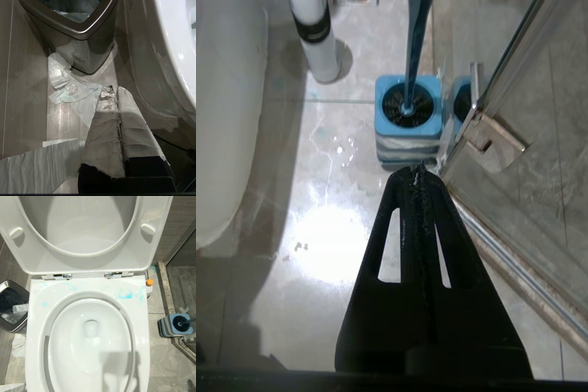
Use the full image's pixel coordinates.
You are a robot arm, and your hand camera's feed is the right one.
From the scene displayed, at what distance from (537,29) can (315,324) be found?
52.6 cm

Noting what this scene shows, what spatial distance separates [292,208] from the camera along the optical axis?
25.17 inches

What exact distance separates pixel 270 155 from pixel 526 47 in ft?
1.72

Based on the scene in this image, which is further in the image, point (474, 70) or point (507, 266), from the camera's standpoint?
point (507, 266)

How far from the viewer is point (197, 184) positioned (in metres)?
0.49

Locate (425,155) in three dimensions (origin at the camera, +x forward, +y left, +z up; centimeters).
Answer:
(58.3, -5.5, 6.6)

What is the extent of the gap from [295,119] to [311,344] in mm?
411

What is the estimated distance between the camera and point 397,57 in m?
0.72

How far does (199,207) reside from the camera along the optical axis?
50.4 centimetres

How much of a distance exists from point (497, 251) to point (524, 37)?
42.9cm

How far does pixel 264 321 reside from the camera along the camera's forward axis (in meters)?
0.59

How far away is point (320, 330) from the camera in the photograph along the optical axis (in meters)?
0.58

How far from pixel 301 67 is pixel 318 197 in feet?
0.91

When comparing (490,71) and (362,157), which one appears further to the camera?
(362,157)

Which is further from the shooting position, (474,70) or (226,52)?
(226,52)

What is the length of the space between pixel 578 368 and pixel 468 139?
422 mm

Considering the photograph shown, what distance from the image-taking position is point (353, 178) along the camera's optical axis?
65.4 centimetres

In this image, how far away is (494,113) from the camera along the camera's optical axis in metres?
0.33

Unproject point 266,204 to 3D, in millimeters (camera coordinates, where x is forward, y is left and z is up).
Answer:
(641, 231, -15)

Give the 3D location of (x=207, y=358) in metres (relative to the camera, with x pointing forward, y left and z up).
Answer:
(0.570, 0.305, -0.269)

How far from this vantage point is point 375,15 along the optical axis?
74.4cm
